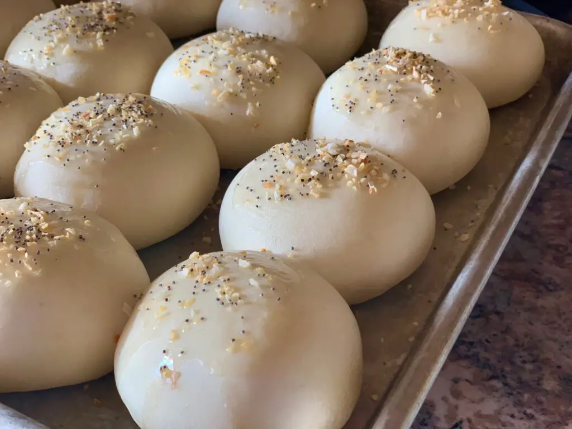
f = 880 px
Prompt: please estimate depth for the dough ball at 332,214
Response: around 15.5 in

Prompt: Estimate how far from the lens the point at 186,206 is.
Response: around 17.6 in

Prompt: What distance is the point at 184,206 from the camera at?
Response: around 17.5 in

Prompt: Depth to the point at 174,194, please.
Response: around 17.2 in

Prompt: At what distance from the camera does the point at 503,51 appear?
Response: around 19.4 in

